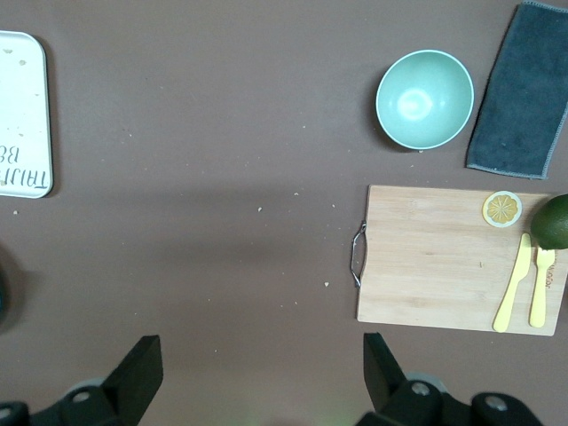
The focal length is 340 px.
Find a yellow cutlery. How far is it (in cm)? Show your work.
Pixel: (501, 319)
Edges: (499, 331), (530, 238)
Span in pixels = sqrt((530 - 499)^2 + (331 - 238)^2) = 98 px
True span ≈ 16.2 cm
Depth = focal length * true span / span in pixels = 340 * 16.2 / 98 = 56.2 cm
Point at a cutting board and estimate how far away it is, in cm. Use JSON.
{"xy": [438, 268], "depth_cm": 55.6}
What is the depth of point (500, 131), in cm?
51.6
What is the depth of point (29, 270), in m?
0.628
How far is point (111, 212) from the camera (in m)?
0.594
